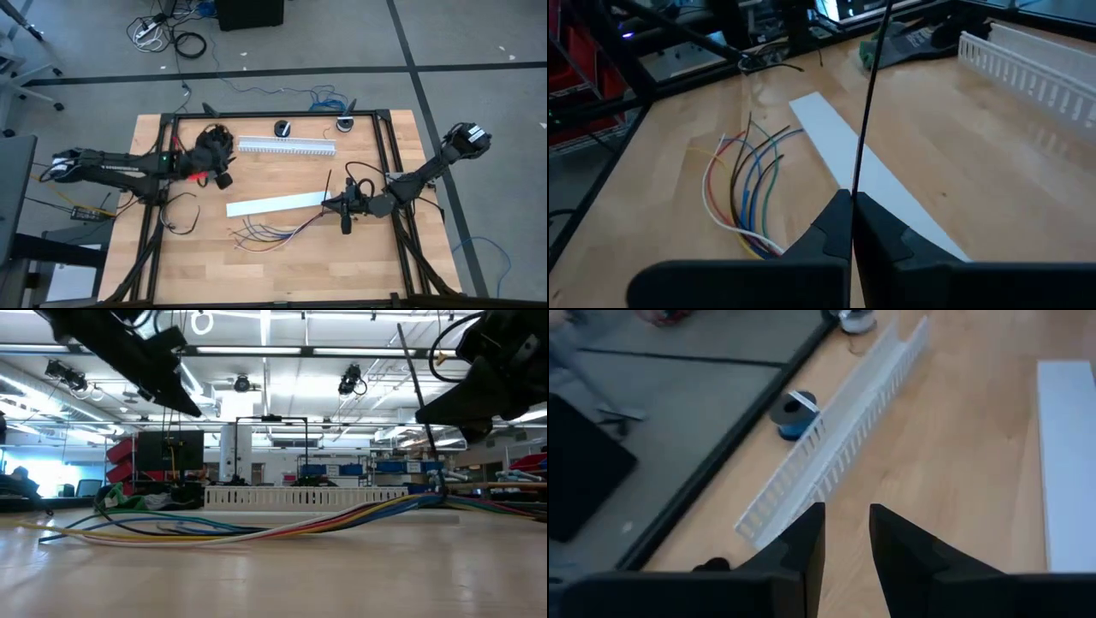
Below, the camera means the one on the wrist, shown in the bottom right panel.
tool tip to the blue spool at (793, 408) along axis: 11.7in
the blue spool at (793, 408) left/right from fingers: left: 2.1in
